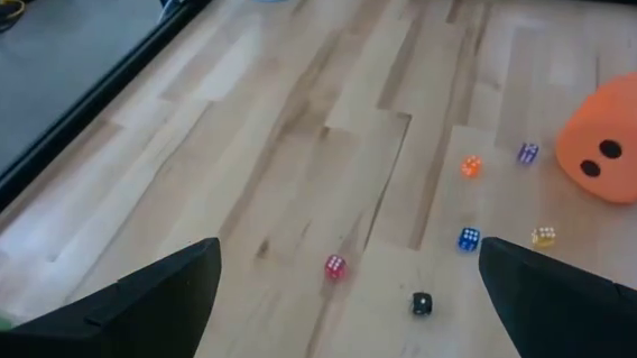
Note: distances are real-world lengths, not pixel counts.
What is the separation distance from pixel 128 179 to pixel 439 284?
0.320 metres

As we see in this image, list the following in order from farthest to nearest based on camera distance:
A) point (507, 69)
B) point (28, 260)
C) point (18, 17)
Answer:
point (18, 17) → point (507, 69) → point (28, 260)

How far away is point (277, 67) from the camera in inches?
18.31

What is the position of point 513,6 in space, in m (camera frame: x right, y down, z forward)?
(0.268, -0.238, 0.500)

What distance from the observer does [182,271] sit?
0.268 feet

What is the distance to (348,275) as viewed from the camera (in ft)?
0.976

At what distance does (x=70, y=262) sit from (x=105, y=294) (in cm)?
32.2

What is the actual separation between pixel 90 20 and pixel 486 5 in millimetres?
2631

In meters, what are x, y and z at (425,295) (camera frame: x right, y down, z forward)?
(0.080, 0.088, 0.270)

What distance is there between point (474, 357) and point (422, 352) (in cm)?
3.7

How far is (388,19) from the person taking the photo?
50.5 cm

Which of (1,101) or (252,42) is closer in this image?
(252,42)

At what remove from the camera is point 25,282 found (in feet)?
1.046

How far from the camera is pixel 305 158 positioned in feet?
1.227

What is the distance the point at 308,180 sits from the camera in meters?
0.358

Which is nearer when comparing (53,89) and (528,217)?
(528,217)

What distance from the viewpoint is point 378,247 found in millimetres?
309

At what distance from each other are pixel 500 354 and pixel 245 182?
0.854 ft

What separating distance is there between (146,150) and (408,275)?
0.304 meters

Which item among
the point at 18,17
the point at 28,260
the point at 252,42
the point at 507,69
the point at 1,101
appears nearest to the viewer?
the point at 28,260

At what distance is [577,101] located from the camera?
0.388 m

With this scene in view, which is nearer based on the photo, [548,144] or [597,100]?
[597,100]

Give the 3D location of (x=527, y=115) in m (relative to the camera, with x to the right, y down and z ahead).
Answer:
(0.221, -0.067, 0.382)
